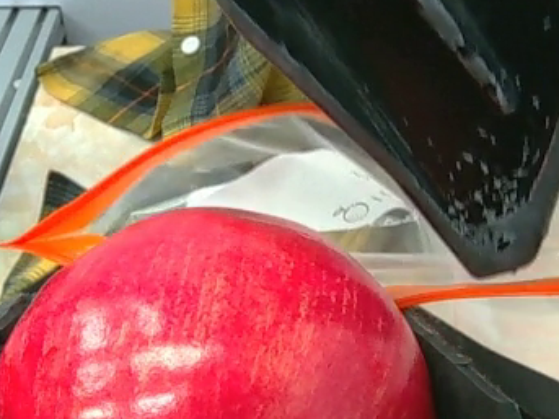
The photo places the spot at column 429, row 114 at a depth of eleven centimetres.
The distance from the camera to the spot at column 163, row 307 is nine centimetres.
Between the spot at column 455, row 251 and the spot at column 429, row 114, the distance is three centimetres.
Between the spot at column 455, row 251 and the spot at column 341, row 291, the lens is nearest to the spot at column 341, row 291.
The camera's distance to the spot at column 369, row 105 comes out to eleven centimetres.
